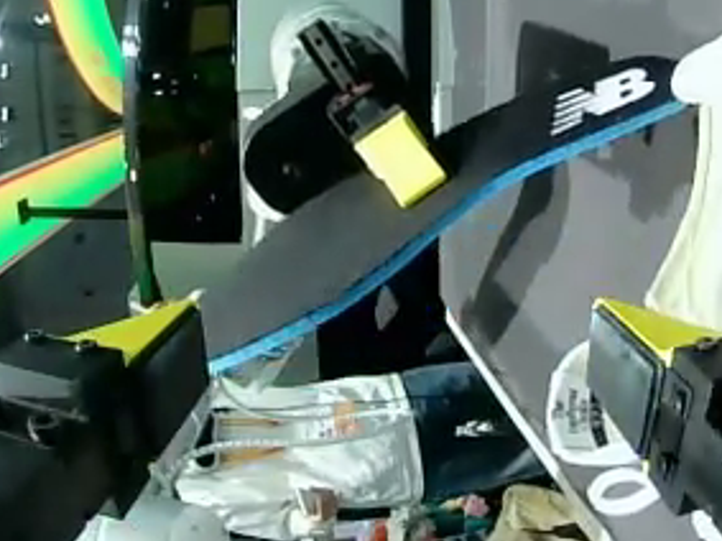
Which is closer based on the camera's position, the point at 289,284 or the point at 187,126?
the point at 289,284

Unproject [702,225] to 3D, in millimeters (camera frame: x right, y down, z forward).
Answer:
(157, -11, 215)

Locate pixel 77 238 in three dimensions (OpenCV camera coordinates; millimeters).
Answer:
(-3758, -211, 6545)

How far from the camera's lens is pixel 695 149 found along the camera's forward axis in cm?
30.8

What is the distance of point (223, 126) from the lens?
253.8 centimetres

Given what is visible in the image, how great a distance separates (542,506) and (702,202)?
68.04 inches

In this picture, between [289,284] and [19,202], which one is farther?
[19,202]

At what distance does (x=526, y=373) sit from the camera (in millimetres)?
662

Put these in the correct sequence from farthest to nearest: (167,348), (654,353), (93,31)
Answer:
(93,31), (167,348), (654,353)

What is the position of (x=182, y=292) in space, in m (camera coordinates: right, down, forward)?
(-0.959, 0.153, 2.839)

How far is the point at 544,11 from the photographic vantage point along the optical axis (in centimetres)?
48.5

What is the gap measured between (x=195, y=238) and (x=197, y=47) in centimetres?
98.0

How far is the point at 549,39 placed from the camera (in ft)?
1.596

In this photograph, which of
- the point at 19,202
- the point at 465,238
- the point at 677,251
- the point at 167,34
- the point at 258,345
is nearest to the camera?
the point at 258,345

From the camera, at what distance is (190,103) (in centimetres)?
248.3

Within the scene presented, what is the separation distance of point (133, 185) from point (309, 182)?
261.3cm

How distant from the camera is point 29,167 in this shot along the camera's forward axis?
624.9cm

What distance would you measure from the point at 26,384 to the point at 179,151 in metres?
2.706

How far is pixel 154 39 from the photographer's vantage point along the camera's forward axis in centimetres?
235.9

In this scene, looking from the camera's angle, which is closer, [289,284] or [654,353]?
[654,353]

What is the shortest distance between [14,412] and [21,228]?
7.776 m

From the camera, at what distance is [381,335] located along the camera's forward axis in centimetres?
289.6

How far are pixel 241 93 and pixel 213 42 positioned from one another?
29.6cm
